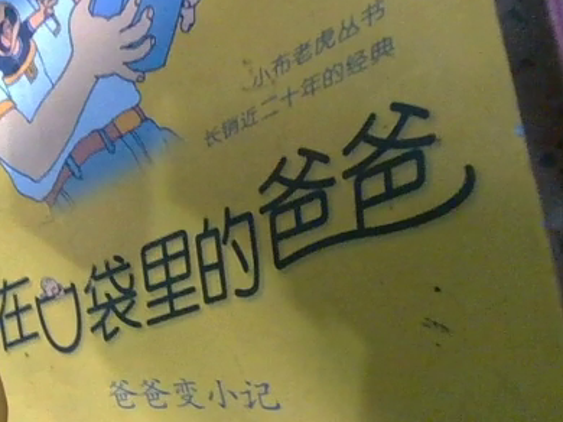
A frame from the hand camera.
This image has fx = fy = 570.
Work out how far the spot at pixel column 253, row 179 is from the camera's viewpoint. A rough figure will do. Answer: about 9 cm
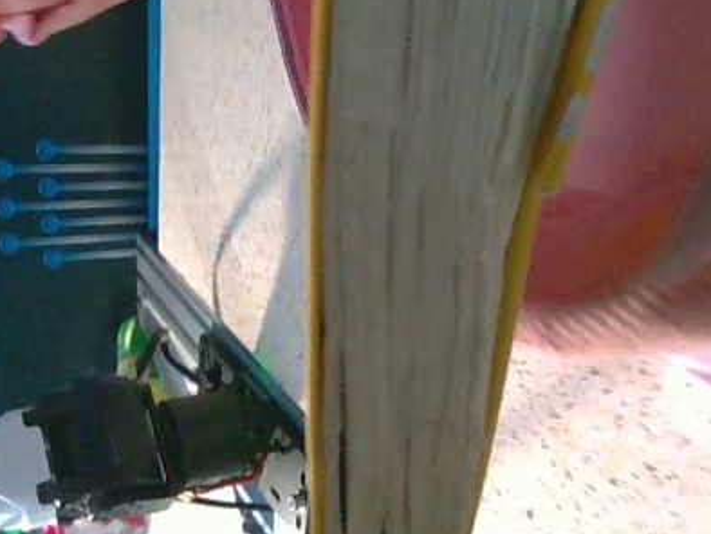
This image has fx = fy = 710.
Work out how far the spot at pixel column 701, row 107 is from the camera's viewpoint. A rough figure will do. Answer: about 19 cm
